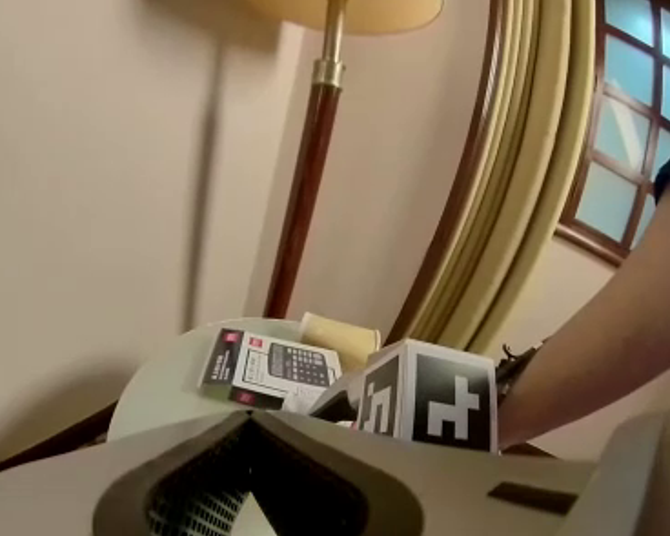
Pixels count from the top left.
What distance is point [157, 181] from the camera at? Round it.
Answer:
0.51 m
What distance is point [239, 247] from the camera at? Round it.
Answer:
0.92 m
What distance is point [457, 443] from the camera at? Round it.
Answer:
0.14 m
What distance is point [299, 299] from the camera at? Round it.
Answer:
1.04 m
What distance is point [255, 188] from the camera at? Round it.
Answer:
0.88 m
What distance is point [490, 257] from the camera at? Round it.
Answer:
0.81 m
